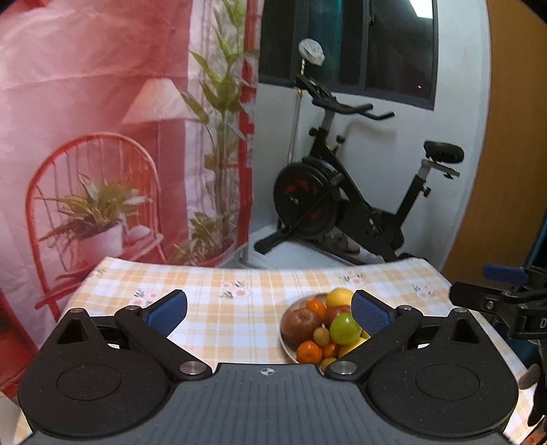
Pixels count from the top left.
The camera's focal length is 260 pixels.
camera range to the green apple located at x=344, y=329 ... 13.0 inches.
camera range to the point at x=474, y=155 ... 39.1 inches.
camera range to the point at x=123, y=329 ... 3.1 inches.
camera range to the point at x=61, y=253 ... 18.3 inches.
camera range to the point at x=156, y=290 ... 19.3 inches.
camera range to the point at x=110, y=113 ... 18.9 inches.
